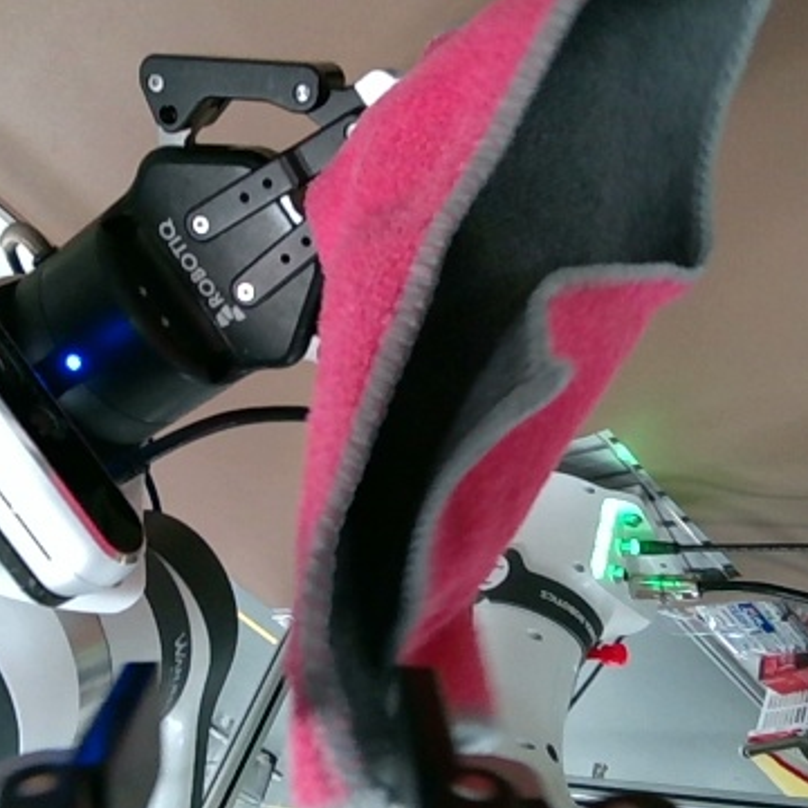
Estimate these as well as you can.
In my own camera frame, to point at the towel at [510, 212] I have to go up.
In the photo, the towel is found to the right of the gripper.
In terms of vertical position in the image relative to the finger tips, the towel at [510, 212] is further up.
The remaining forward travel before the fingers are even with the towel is 16 mm.
